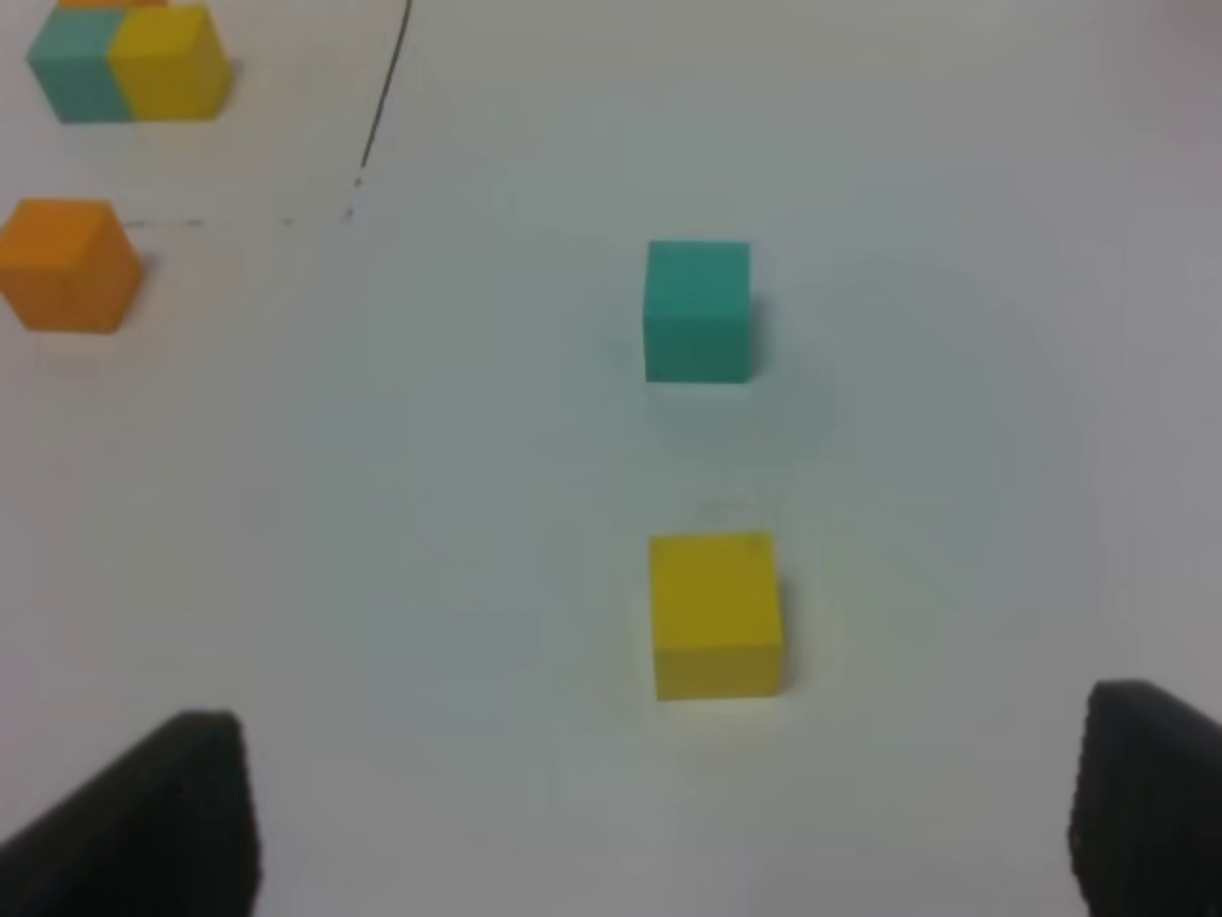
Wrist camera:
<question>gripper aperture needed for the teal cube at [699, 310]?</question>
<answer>Roughly 0.041 m.</answer>
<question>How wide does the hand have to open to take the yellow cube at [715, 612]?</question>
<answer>It measures about 0.040 m.</answer>
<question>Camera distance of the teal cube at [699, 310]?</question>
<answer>It's 0.431 m away.</answer>
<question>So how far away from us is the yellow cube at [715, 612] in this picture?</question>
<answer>About 0.355 m.</answer>
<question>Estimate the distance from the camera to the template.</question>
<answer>About 0.541 m.</answer>
